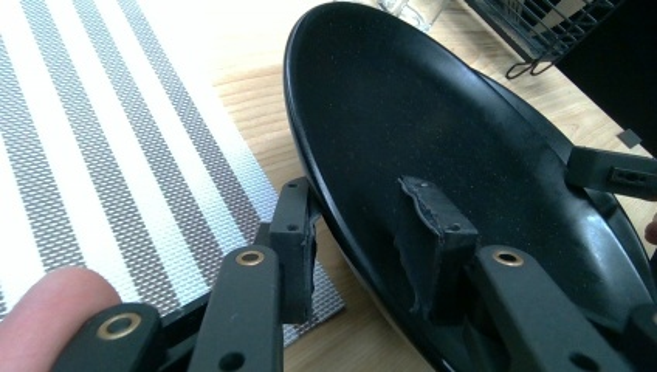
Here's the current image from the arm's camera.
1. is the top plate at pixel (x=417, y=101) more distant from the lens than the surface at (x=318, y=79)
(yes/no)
Yes
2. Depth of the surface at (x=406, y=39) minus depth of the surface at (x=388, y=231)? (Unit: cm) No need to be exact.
Approximately 8 centimetres
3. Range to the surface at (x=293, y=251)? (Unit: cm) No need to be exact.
Approximately 7 centimetres
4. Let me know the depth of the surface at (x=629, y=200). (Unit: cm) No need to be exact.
Approximately 32 centimetres
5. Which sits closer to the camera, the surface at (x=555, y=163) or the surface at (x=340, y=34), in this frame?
The surface at (x=340, y=34)
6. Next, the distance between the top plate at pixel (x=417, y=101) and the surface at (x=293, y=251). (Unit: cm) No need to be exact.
Approximately 15 centimetres
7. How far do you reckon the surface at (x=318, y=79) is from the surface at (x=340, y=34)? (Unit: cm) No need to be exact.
Approximately 4 centimetres
